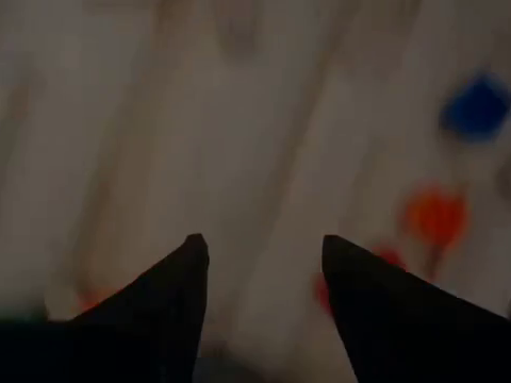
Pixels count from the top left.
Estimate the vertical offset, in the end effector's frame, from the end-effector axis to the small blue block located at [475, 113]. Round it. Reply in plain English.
On the wrist cam picture, the small blue block located at [475, 113] is away from where the fingers aim, vertically, by 3 centimetres up.
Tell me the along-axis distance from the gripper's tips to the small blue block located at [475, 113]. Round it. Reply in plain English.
The approach depth from the fingertips to the small blue block located at [475, 113] is about 15 centimetres.
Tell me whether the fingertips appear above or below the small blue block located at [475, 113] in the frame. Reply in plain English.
The fingertips appear below the small blue block located at [475, 113] in the frame.
